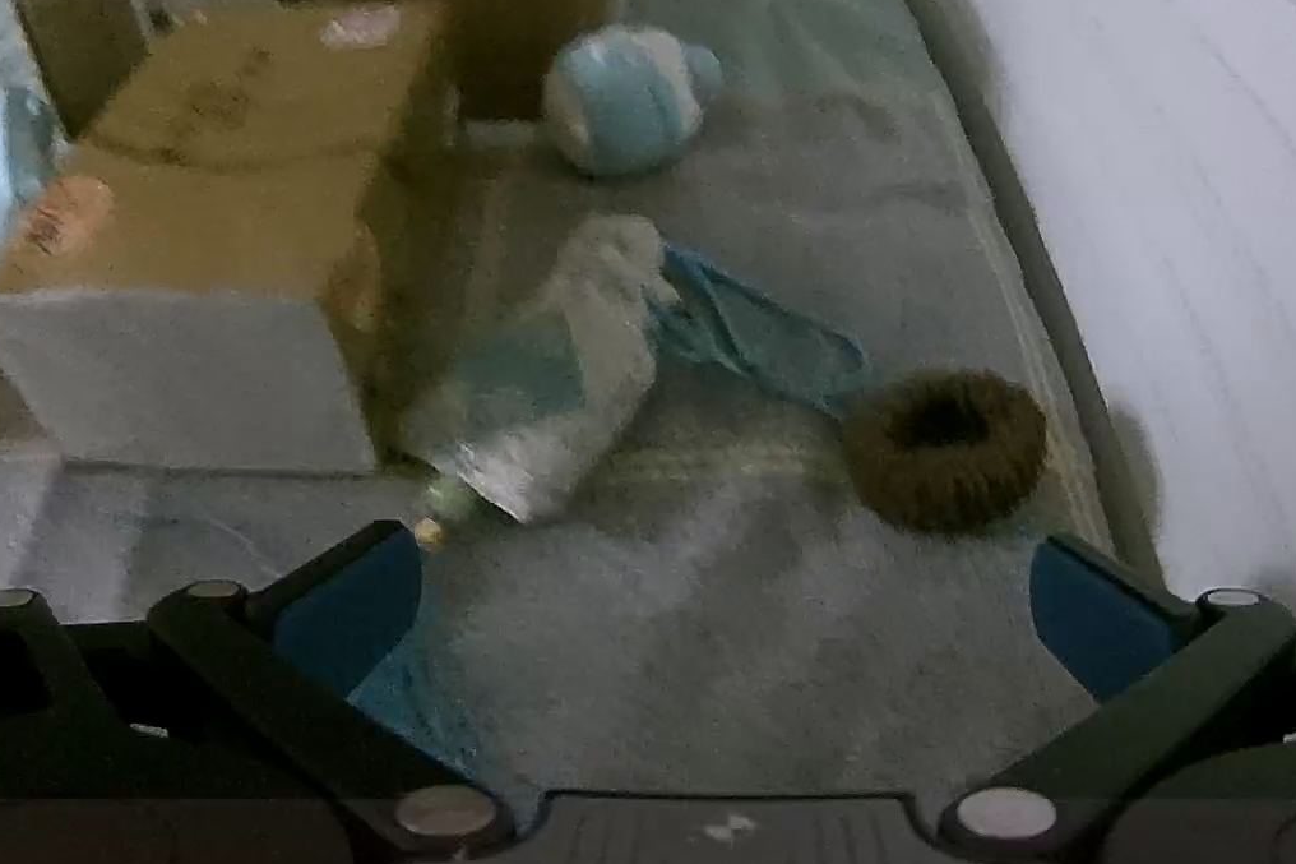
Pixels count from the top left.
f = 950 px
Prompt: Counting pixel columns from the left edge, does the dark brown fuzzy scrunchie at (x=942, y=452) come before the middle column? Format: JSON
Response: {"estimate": "no"}

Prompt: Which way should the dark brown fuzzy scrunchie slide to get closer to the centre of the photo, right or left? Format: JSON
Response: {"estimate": "left"}

